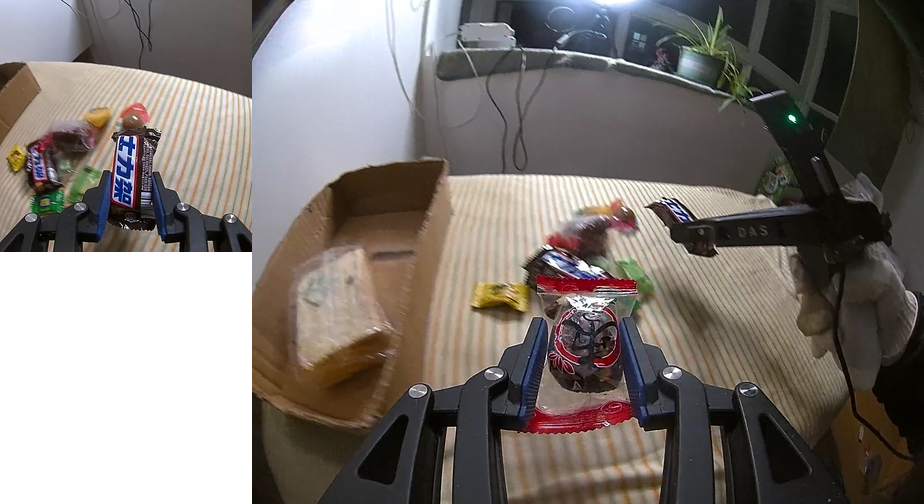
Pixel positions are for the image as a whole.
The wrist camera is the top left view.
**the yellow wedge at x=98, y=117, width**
Approx. 3.0 cm.

